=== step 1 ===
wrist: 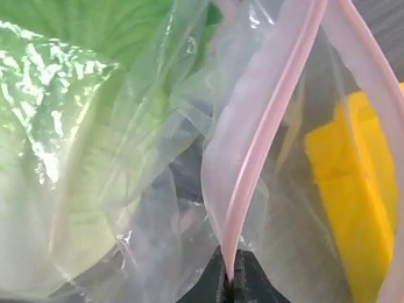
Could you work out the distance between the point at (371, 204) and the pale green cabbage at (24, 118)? roughly 21.3 cm
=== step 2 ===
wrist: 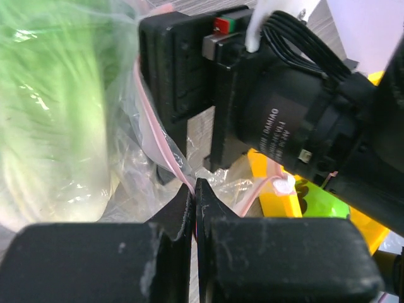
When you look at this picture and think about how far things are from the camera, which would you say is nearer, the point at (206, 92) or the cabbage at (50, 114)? the point at (206, 92)
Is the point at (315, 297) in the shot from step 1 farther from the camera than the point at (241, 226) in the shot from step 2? yes
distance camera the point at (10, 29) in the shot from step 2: roughly 18.0 cm
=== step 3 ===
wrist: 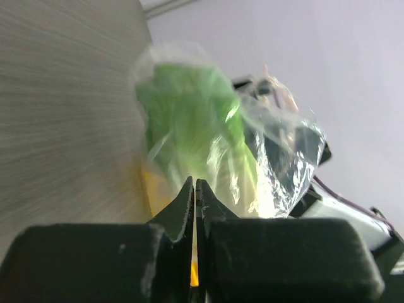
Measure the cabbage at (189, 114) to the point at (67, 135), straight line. roughly 18.2 cm
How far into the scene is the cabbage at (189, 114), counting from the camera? roughly 20.4 cm
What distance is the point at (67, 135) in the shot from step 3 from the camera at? roughly 30.0 cm
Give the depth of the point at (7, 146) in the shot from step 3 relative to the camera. roughly 22.2 cm
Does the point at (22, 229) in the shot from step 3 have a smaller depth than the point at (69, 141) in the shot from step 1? yes
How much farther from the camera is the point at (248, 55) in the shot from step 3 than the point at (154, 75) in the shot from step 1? 47.7 cm
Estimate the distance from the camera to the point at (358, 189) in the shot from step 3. roughly 78.3 cm
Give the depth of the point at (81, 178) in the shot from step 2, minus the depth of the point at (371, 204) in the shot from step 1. -8.6 cm
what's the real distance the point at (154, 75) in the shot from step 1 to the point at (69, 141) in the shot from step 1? roughly 7.2 cm
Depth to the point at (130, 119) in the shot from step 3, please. roughly 48.4 cm
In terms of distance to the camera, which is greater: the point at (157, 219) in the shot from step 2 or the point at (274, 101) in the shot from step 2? the point at (274, 101) in the shot from step 2
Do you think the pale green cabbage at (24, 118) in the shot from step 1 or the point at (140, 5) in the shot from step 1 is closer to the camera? the pale green cabbage at (24, 118) in the shot from step 1
